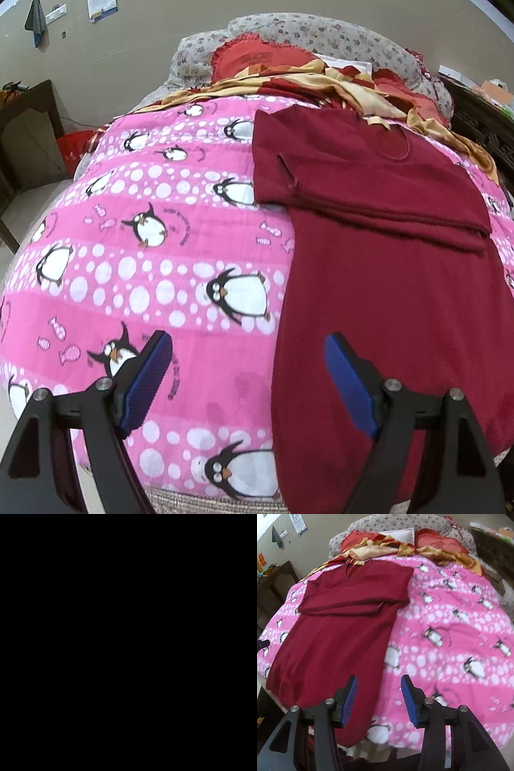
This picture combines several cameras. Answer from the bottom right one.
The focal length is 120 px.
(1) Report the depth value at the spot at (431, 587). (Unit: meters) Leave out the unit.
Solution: 0.329
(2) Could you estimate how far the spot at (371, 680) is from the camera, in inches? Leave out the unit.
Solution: 7.4
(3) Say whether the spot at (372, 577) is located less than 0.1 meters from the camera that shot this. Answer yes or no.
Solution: no
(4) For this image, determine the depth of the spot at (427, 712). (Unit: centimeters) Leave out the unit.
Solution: 6.8
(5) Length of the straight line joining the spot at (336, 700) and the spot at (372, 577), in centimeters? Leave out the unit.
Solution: 35.1
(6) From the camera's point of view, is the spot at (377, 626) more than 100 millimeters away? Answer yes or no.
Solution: yes
